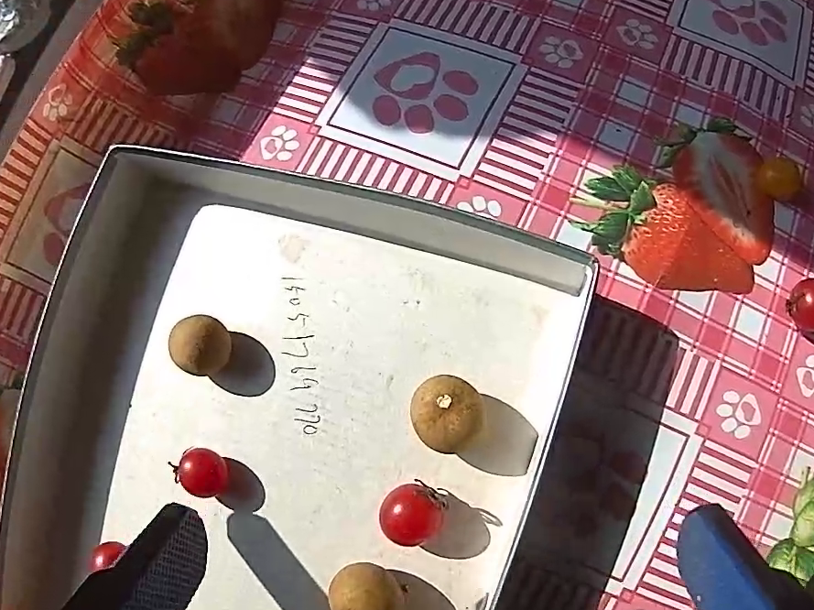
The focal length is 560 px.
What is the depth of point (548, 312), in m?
0.208
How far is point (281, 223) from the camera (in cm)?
22.3
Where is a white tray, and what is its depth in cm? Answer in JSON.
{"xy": [406, 292], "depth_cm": 21.3}
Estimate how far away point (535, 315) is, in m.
0.208
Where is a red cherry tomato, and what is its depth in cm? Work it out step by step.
Position in the image: (410, 516)
Edges: (386, 497), (437, 532)
Apparent size = √((437 - 386)² + (532 - 497)²) = 62 px
True size ≈ 2.1 cm
Distance = focal length · true size / apparent size = 560 · 2.1 / 62 = 19.0 cm
